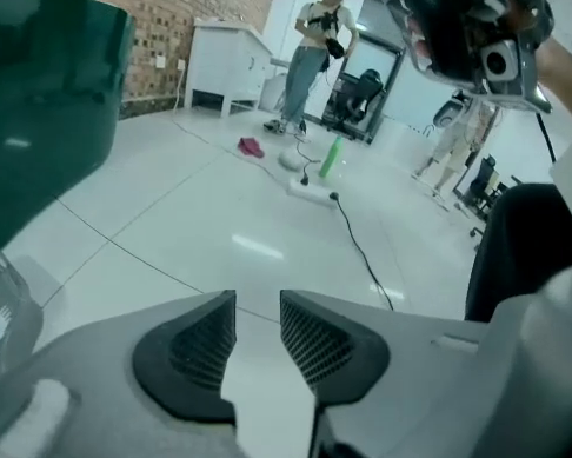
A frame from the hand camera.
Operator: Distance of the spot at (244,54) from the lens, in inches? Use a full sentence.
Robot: The camera is separated from the spot at (244,54) by 40.5 in.
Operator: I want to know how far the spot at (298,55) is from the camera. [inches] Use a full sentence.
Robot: The camera sees the spot at (298,55) at a depth of 43.4 in.
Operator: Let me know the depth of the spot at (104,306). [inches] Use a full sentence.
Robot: As far as I can tell, the spot at (104,306) is 8.0 in from the camera.
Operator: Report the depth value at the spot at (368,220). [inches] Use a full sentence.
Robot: The spot at (368,220) lies at roughly 29.7 in from the camera.
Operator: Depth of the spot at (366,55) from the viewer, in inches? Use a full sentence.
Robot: Relative to the camera, the spot at (366,55) sits at a depth of 84.9 in.
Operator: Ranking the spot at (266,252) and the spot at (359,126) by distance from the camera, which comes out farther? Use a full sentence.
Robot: As for the spot at (266,252) and the spot at (359,126), the farther away is the spot at (359,126).
